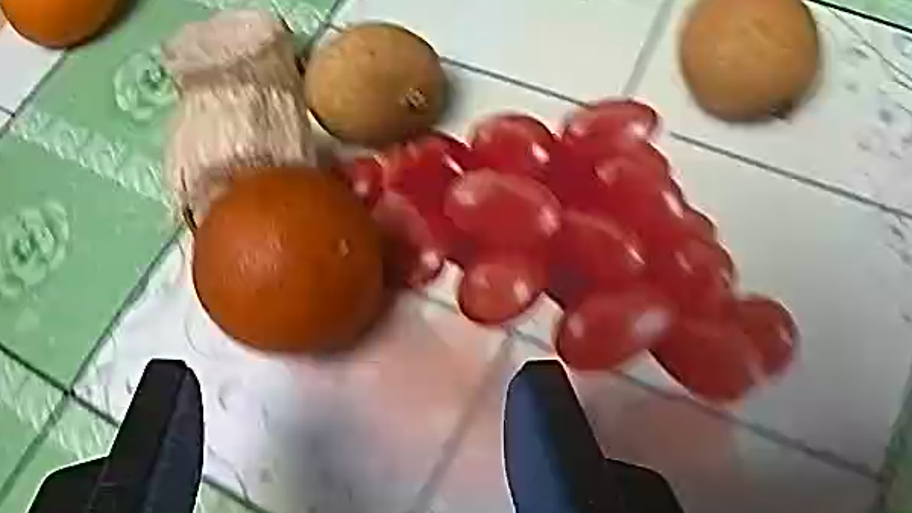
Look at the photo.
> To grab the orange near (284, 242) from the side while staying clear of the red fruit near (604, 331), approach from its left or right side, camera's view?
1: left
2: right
1
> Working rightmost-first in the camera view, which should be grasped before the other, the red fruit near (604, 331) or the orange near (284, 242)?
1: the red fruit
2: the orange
1
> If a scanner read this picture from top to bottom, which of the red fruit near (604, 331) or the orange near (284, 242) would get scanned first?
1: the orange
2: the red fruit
1
